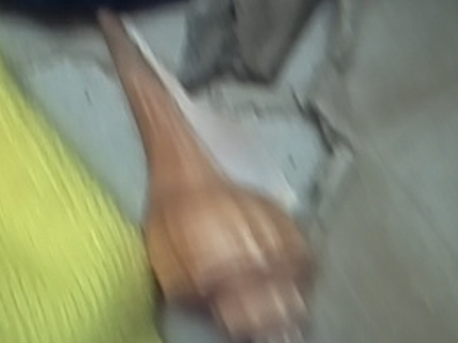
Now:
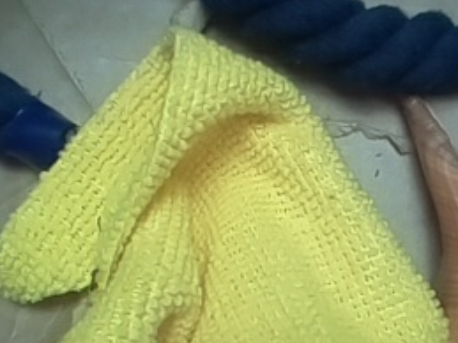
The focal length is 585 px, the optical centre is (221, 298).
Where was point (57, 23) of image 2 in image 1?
out of view
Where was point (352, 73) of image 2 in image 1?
out of view
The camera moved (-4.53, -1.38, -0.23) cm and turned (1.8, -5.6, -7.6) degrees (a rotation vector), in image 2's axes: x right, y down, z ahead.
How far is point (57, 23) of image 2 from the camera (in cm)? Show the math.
Same point in image 1: out of view, so can't triangulate
Estimated depth: about 12.6 cm
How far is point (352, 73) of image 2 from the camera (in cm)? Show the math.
Same point in image 1: out of view, so can't triangulate
Estimated depth: about 11.7 cm
